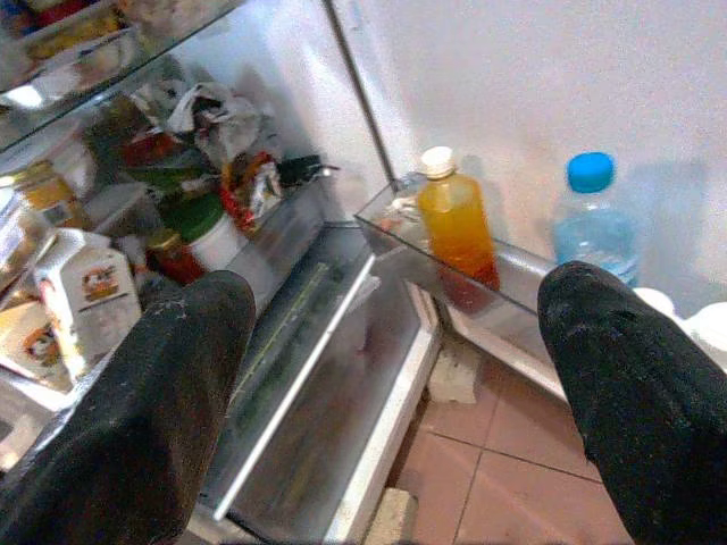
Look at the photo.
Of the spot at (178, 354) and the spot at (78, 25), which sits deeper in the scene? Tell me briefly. The spot at (78, 25), I'd say.
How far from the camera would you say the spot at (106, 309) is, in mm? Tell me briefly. Somewhere near 492 mm.
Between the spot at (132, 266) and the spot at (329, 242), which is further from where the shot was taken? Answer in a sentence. That's the spot at (329, 242).
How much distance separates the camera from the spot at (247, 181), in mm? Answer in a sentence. I'd estimate 673 mm.
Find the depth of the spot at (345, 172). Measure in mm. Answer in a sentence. That's 718 mm.
